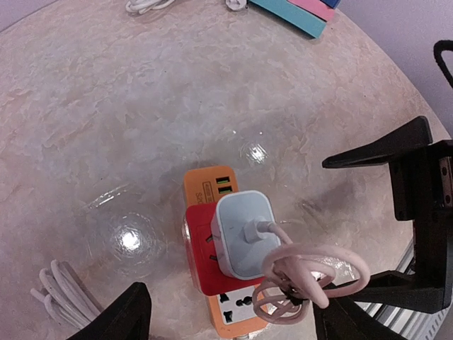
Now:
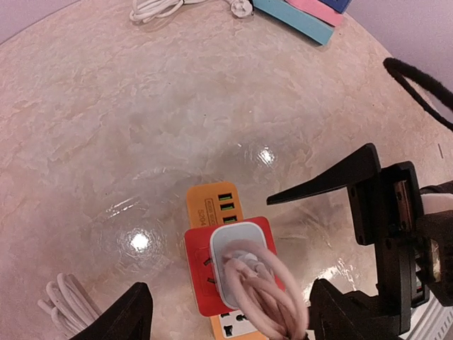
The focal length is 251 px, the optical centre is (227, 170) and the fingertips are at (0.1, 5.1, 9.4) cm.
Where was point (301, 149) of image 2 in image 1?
[295, 135]
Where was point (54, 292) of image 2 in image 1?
[48, 279]
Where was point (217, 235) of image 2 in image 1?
[223, 203]
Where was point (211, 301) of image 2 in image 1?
[215, 279]
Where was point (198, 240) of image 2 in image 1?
[200, 216]
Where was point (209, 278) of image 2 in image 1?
[212, 255]
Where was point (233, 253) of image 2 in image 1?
[240, 222]
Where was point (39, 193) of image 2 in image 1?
[33, 180]
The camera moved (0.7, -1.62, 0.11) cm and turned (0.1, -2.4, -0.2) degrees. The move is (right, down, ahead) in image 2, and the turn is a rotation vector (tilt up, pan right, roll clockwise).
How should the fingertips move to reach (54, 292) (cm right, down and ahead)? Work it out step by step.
Same point in image 1: (48, 279)
Lens distortion: too large to triangulate
Depth ≈ 18.1 cm
Right of the camera ≈ -16.6 cm
Down from the camera ≈ 11.8 cm
From the fingertips = (right, down, depth) − fingertips = (-16.6, 11.8, 18.1) − (0.1, 5.1, 9.4) = (-16.7, 6.7, 8.7) cm
Between the fingers? no
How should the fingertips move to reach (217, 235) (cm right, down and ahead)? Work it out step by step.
Same point in image 1: (223, 203)
Lens distortion: small
With the camera's turn undone = (223, 203) rotated by (-0.1, 2.4, 0.2) degrees = (233, 203)
Disparity in y = 203 − 235 = -32 px
Pixels from centre = 203 − 170 = 33 px
Depth = (focal length × move down − pixels from centre × move ahead) ÷ disparity = (251 × (-1.62) − 33 × 0.11) ÷ (-32) = (-406.62 − 3.63) ÷ (-32) = -410.25 ÷ (-32) = 12.8 cm
Right of the camera = (x − centre x) × depth ÷ focal length = (217 − 227) × 12.8 ÷ 251 = -0.5 cm
Down from the camera = (y − centre y) × depth ÷ focal length = (235 − 170) × 12.8 ÷ 251 = 3.3 cm
From the fingertips = (right, down, depth) − fingertips = (-0.5, 3.3, 12.8) − (0.1, 5.1, 9.4) = (-0.6, -1.8, 3.4) cm
Between the fingers? no
